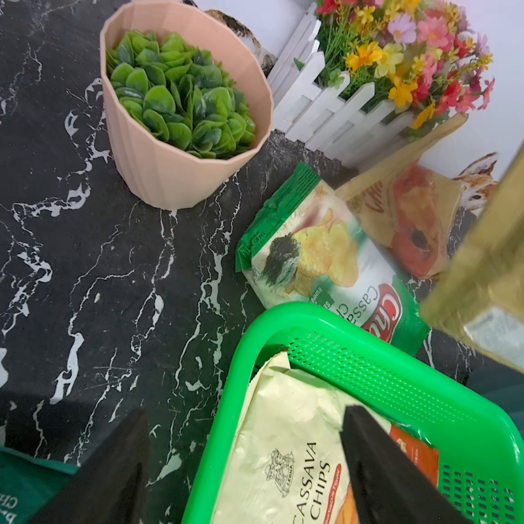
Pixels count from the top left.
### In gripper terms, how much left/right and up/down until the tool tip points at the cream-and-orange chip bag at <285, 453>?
right by 3.1 centimeters, down by 18.1 centimeters

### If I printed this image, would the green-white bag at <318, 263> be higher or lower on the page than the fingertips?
higher

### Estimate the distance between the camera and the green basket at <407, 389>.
30.5 centimeters

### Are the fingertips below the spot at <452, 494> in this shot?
no

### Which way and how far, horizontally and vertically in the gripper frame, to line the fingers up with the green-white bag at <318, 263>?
right by 8.2 centimeters, down by 8.2 centimeters

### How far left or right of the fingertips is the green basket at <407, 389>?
right by 16.3 centimeters

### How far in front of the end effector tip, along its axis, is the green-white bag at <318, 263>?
25.6 centimeters

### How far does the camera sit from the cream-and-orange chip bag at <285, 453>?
26.5 centimeters

